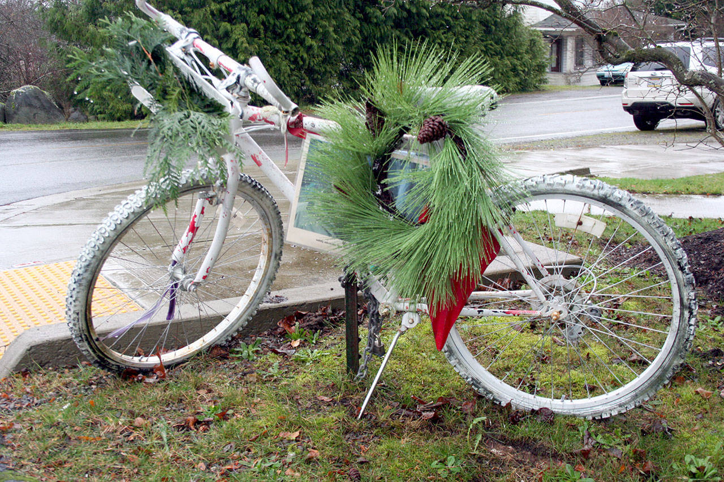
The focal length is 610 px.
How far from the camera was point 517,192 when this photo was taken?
86.0 inches

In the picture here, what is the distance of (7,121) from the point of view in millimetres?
16234

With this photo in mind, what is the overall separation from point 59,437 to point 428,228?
162cm

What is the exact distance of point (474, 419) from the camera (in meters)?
2.43

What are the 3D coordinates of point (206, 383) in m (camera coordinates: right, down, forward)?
(-0.70, 0.64, 2.76)

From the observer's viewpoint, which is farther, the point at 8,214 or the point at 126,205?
the point at 8,214

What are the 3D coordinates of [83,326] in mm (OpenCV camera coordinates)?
(-1175, 363, 2580)

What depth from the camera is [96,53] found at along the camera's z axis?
225cm

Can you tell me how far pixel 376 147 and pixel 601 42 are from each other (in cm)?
256

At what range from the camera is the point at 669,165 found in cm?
867

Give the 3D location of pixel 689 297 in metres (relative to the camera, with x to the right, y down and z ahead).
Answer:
(1.20, 0.21, 2.25)

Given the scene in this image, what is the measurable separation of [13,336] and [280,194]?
325 cm

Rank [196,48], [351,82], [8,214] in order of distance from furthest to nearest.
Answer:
1. [351,82]
2. [8,214]
3. [196,48]

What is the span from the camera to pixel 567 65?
3784 cm

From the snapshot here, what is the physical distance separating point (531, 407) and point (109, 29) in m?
2.14

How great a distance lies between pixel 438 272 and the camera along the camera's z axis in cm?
212

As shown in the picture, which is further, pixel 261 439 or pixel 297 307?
pixel 297 307

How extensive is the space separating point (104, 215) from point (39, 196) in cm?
188

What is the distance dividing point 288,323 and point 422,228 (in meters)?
1.47

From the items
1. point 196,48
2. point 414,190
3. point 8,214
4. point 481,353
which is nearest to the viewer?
point 414,190

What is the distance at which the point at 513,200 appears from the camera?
7.23 ft

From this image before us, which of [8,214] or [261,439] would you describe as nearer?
[261,439]

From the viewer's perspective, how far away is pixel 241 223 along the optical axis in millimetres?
2941
